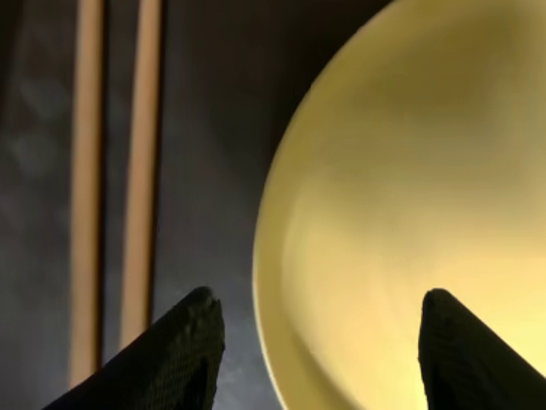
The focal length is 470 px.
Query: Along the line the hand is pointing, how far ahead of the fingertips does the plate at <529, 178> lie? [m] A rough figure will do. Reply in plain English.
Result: 0.06 m from the fingertips.
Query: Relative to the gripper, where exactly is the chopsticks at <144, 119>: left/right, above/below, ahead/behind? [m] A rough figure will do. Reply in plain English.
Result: Shift 0.05 m to the left, 0.02 m up and 0.06 m forward.
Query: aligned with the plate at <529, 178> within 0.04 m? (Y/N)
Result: N
